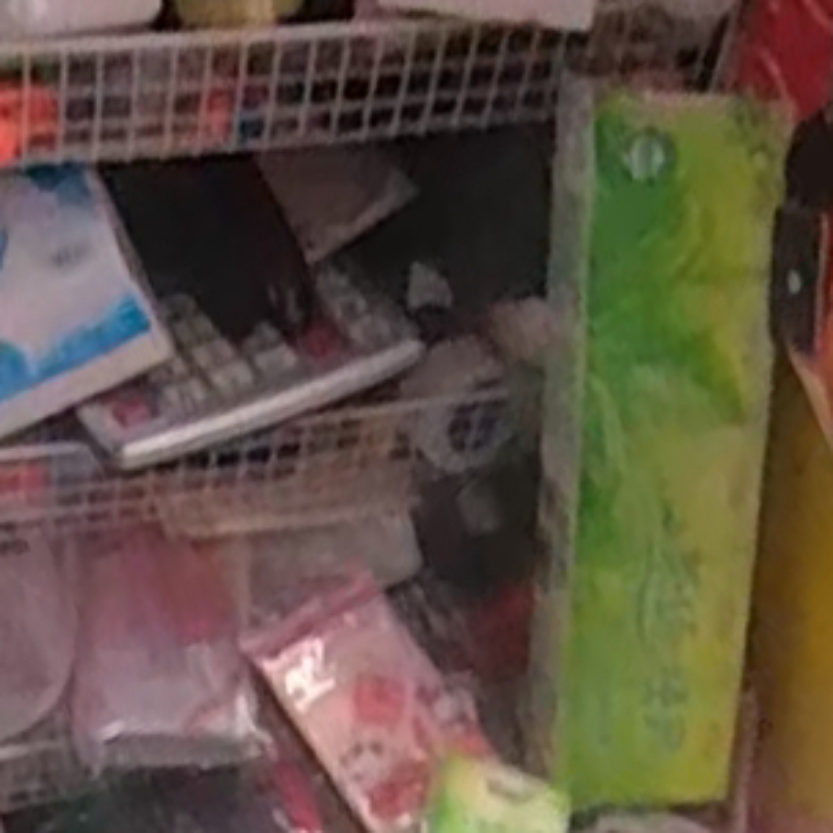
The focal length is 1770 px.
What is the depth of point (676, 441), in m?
0.66
